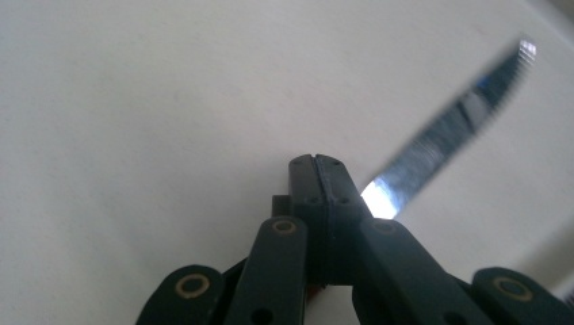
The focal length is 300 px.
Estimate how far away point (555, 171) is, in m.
0.108
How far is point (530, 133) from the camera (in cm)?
11.0
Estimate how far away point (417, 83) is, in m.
0.117
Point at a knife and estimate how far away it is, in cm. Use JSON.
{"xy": [412, 169], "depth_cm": 11.2}
